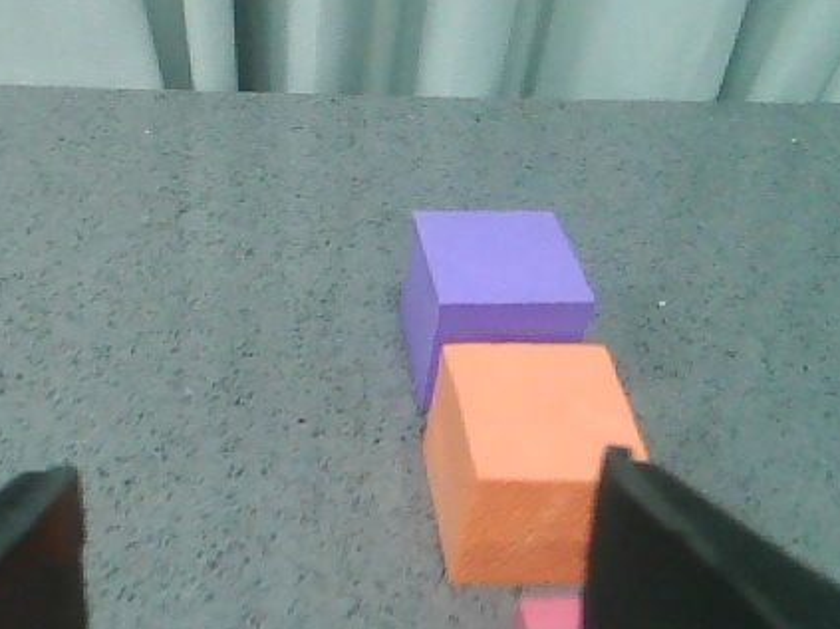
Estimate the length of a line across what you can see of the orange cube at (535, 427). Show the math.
Physical size ≈ 8.2 cm
Endpoints: (535, 344), (535, 582)
Size in pixels = 582 − 344 = 238 px
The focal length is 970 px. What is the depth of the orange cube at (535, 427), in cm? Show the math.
Depth = focal length × physical size / size in pixels = 970 × 8.2 / 238 = 33.4 cm
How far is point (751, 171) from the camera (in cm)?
55.9
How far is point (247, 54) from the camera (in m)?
0.614
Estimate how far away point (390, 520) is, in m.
0.359
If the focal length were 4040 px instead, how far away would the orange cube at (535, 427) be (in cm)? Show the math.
Depth = focal length × physical size / size in pixels = 4040 × 8.2 / 238 = 139.2 cm
